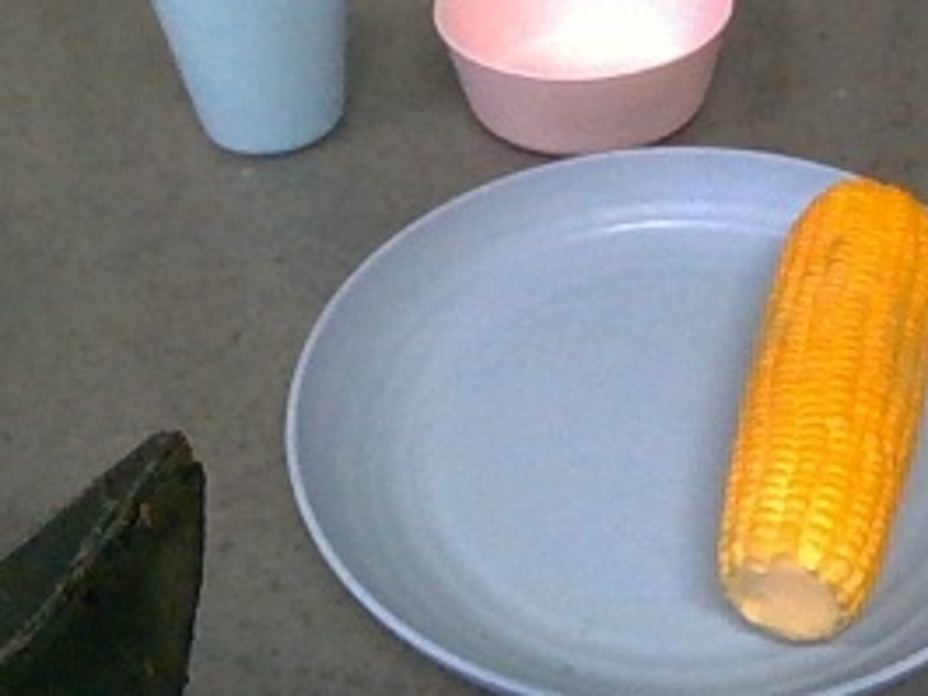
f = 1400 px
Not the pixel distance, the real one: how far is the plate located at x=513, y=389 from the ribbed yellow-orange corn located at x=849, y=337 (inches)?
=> 4.4
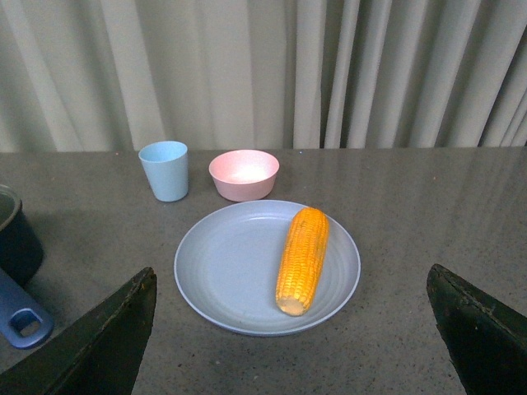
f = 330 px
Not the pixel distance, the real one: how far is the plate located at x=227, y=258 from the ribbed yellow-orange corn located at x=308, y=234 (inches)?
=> 4.4
